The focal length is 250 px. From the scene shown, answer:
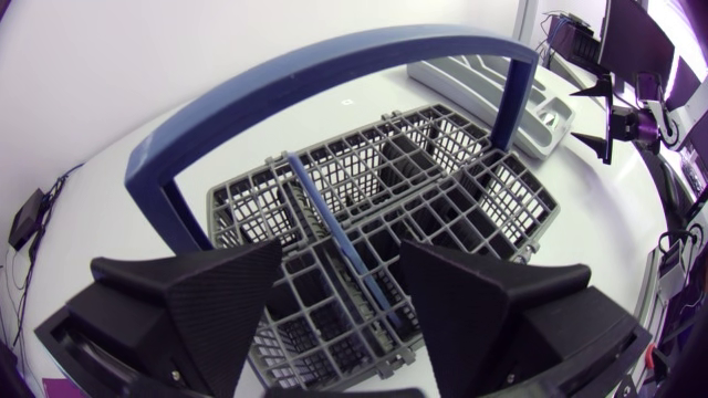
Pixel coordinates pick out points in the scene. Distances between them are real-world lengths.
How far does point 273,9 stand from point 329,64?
1.930 feet

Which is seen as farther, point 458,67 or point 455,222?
point 458,67

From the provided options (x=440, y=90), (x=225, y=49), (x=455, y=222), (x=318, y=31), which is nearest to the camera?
(x=455, y=222)

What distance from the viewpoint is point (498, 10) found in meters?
0.802

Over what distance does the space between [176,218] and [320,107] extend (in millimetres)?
393

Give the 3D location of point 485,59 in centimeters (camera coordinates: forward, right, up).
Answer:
(54.1, 38.1, 32.7)

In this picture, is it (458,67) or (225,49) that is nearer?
(458,67)

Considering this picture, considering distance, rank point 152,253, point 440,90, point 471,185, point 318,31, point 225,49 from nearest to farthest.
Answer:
point 471,185, point 152,253, point 440,90, point 225,49, point 318,31

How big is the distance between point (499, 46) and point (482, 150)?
0.339ft

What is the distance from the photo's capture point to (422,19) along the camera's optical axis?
69.5 centimetres

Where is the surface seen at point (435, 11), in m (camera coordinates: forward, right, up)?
(0.694, 0.322, 0.594)

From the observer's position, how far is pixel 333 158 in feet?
0.559

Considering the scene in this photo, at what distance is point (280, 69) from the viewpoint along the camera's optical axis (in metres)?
0.060

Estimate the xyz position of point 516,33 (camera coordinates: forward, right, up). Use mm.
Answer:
(649, 642, 547)

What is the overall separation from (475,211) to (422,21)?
0.814 m

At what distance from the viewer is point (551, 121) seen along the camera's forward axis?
0.395 meters

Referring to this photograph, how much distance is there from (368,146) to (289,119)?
274mm

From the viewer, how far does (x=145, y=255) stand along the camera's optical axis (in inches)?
9.76

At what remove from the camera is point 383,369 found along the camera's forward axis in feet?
0.301

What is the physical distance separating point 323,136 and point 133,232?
13.28 inches

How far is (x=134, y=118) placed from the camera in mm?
454

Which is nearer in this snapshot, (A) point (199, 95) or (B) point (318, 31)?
(A) point (199, 95)

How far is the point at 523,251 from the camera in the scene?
12.0cm
